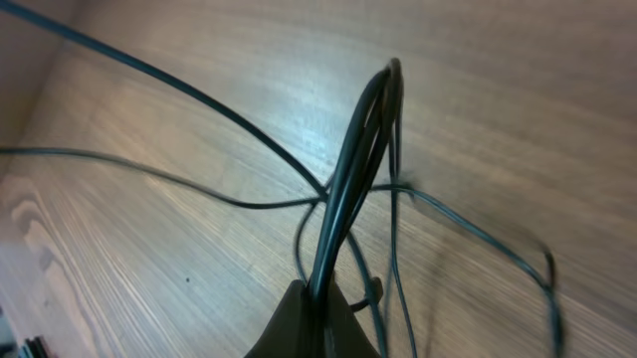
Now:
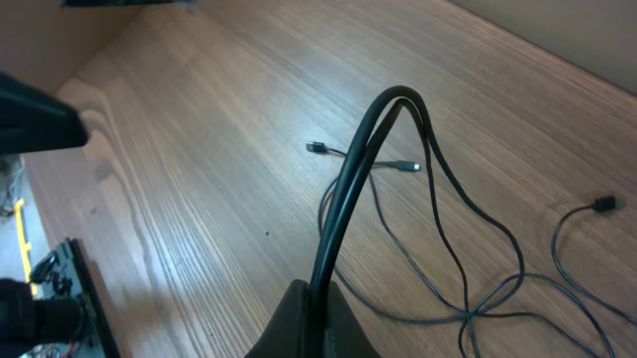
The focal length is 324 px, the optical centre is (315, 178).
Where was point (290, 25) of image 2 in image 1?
[162, 45]
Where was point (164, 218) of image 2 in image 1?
[101, 292]
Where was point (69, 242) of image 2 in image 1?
[29, 343]
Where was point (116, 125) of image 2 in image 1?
[47, 209]
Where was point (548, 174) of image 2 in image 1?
[452, 113]
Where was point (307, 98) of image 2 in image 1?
[192, 119]
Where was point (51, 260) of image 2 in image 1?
out of view
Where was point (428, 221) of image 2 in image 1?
hidden
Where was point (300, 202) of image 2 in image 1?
[209, 236]
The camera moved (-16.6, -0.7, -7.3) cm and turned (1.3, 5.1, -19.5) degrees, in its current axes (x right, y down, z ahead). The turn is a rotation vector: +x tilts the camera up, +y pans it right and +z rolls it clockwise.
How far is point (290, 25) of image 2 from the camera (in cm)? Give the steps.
In image 1: (162, 45)
Lens distortion: small
With the camera's turn undone = (162, 45) rotated by (-1.3, -5.1, 19.5) degrees = (182, -1)
Disparity in x = 182 − 290 = -108 px
Pixels from centre = 182 − 315 = -133 px
Depth = (focal length × move right − pixels from centre × move ahead) / disparity = (324 × (-16.6) − (-133) × (-7.3)) / (-108) = (-5378.4 − 970.9) / (-108) = -6349.3 / (-108) = 58.8 cm
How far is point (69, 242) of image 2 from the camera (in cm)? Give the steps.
In image 1: (29, 343)
Lens distortion: small
With the camera's turn undone = (29, 343) rotated by (-1.3, -5.1, 19.5) degrees = (-76, 247)
Disparity in x = -76 − 69 = -145 px
Pixels from centre = -76 − 315 = -391 px
Depth = (focal length × move right − pixels from centre × move ahead) / disparity = (324 × (-16.6) − (-391) × (-7.3)) / (-145) = (-5378.4 − 2854.3) / (-145) = -8232.7 / (-145) = 56.8 cm
